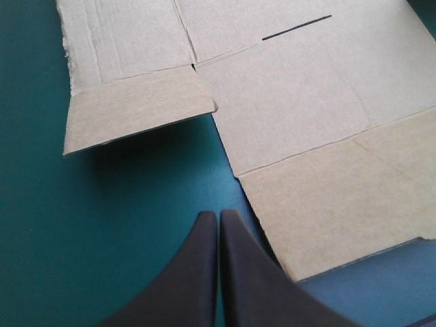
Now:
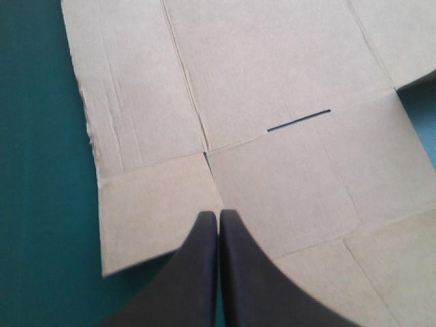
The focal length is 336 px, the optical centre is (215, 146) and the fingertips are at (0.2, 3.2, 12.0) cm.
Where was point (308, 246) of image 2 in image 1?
[311, 148]
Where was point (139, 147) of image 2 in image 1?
[119, 59]
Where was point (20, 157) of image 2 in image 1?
out of view
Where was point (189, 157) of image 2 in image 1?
[174, 69]
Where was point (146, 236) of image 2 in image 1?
[119, 122]
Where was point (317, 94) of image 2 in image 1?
[315, 2]
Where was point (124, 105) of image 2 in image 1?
[105, 21]
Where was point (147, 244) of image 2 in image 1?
[119, 127]
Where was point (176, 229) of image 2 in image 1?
[155, 114]
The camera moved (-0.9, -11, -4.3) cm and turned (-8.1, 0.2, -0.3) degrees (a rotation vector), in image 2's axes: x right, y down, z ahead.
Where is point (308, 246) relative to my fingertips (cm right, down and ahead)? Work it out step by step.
In image 1: (311, 148)
Lens distortion: small
Without the rotation = (311, 148) rotated by (8.1, -0.2, 0.3) degrees = (311, 101)
Shift in y = 101 - 246 = -145 px
Pixels from centre = 101 - 146 = -45 px
Depth = (focal length · move down - pixels from centre · move ahead) / shift = (336 · (-11) - (-45) · (-4.3)) / (-145) = (-3696 - 193.5) / (-145) = -3889.5 / (-145) = 26.8 cm
Right of the camera = (x - centre x) · depth / focal length = (308 - 215) · 26.8 / 336 = 7.4 cm
Down from the camera = (y - centre y) · depth / focal length = (246 - 146) · 26.8 / 336 = 8.0 cm
Offset = (right, down, depth) - fingertips = (7.4, 8.0, 26.8) - (0.2, 3.2, 12.0) = (7.2, 4.8, 14.8) cm
Would the fingertips close on that exact spot? no
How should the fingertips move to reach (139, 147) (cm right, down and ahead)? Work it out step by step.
In image 1: (119, 59)
Lens distortion: small
Without the rotation = (119, 59) rotated by (8.1, -0.2, 0.3) degrees = (114, 5)
Shift in y = 5 - 147 = -142 px
Pixels from centre = 5 - 146 = -141 px
Depth = (focal length · move down - pixels from centre · move ahead) / shift = (336 · (-11) - (-141) · (-4.3)) / (-142) = (-3696 - 606.3) / (-142) = -4302.3 / (-142) = 30.3 cm
Right of the camera = (x - centre x) · depth / focal length = (139 - 215) · 30.3 / 336 = -6.9 cm
Down from the camera = (y - centre y) · depth / focal length = (147 - 146) · 30.3 / 336 = 0.1 cm
Offset = (right, down, depth) - fingertips = (-6.9, 0.1, 30.3) - (0.2, 3.2, 12.0) = (-7.1, -3.1, 18.3) cm
Would the fingertips close on that exact spot? no
